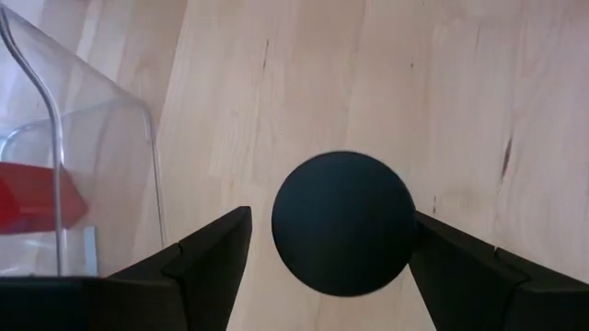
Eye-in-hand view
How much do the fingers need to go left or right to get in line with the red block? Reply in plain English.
18.2 centimeters to the left or so.
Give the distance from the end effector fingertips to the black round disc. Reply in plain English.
Around 1.7 centimeters, I'd say.
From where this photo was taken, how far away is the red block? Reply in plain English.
18.8 centimeters from the camera.
